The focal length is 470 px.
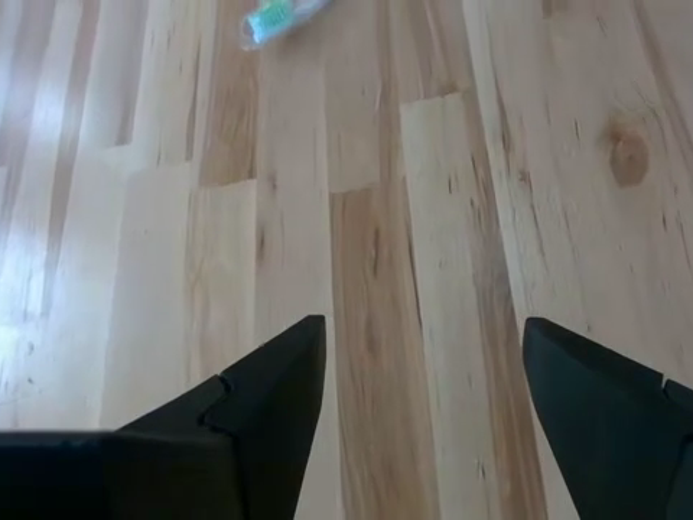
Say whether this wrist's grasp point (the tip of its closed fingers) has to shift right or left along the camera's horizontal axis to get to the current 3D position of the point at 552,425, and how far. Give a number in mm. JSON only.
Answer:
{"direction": "right", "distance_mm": 21}

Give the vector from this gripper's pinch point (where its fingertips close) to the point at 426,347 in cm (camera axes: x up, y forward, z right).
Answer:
(-2.1, 11.0, 1.9)

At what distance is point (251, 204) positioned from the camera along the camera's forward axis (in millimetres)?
273

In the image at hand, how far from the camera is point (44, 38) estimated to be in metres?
0.378

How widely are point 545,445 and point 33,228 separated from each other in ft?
1.075

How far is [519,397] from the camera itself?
19.9 cm

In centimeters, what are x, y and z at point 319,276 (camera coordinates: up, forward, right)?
(-0.9, 24.6, -1.3)

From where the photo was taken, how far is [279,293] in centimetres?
25.0

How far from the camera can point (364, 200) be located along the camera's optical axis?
0.830ft

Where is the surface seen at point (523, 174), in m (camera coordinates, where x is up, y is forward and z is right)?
(0.044, 0.231, 0.090)

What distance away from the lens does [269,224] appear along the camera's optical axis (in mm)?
266

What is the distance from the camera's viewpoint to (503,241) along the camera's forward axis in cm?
22.3

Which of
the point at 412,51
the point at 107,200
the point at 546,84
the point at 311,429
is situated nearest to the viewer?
the point at 311,429

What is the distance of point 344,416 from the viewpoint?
0.219 metres

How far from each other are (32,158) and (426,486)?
0.334m

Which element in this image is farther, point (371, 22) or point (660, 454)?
point (371, 22)

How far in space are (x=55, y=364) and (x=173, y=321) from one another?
0.077 meters

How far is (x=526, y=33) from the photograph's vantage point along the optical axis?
25.6 cm

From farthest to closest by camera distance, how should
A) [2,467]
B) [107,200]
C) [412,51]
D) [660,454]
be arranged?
[107,200] > [412,51] > [660,454] > [2,467]

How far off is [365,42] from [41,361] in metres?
0.269

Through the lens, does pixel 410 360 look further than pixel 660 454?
Yes

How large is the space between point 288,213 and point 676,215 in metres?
0.194

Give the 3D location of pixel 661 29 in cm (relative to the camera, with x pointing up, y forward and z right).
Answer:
(12.1, 23.2, 16.6)

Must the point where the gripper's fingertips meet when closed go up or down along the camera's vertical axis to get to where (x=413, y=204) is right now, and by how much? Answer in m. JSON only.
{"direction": "up", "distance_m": 0.049}

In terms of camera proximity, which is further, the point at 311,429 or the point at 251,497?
the point at 311,429

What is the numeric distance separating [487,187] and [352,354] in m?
0.108

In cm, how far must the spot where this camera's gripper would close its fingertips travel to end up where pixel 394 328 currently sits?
11.8
